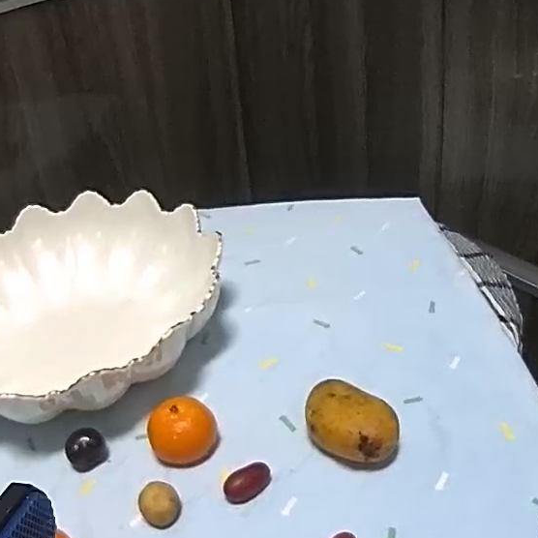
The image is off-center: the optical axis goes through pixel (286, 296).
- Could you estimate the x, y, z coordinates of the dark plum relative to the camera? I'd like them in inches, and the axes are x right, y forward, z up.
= (-5.6, 15.1, -3.6)
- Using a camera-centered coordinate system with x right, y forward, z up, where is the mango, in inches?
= (1.3, 14.3, -2.7)
